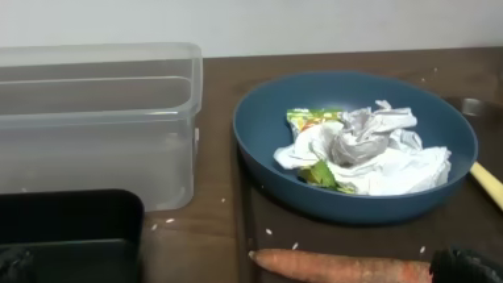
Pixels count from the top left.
The carrot @ x=348, y=274 would vanish from the frame earliest under a pan in which direction, left or right?
Left.

Suppose the image is cut down the middle and the two halves trade places. Would the part of the dark blue bowl @ x=354, y=149 then sit in the right-hand half?
No.

